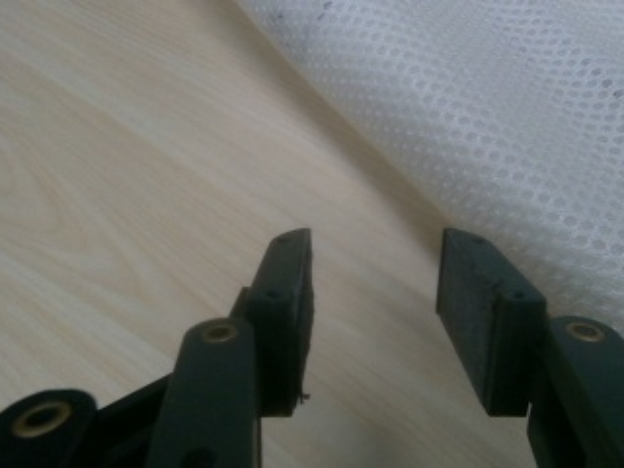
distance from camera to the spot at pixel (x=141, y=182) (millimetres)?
170 mm
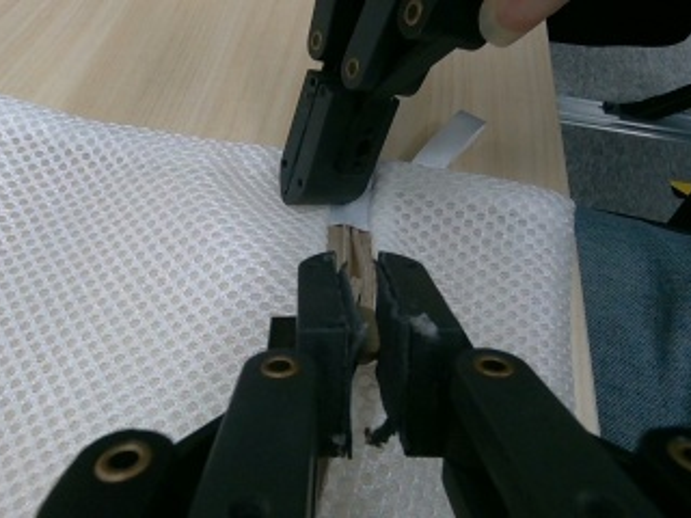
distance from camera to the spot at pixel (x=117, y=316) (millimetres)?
134 mm
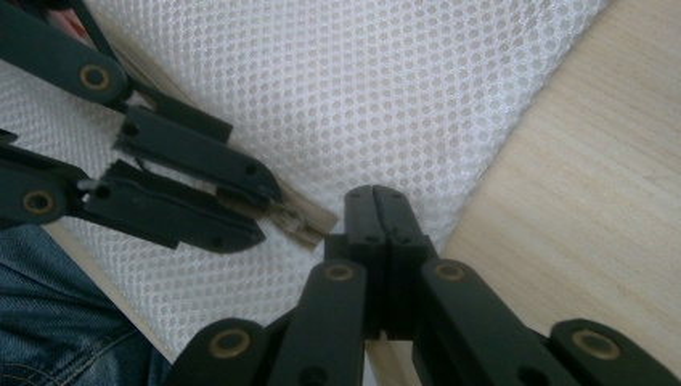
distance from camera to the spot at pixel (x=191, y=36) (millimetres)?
137 mm
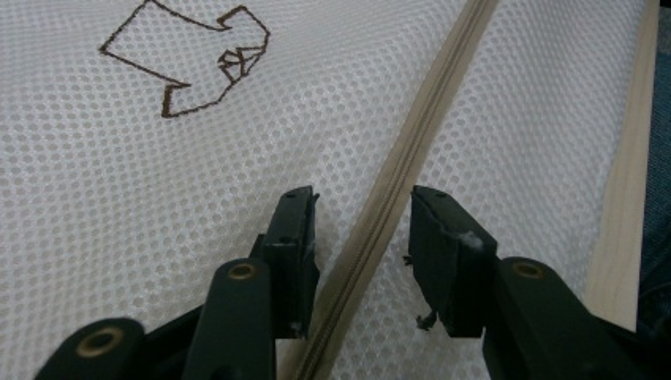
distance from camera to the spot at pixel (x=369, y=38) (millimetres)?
155 mm
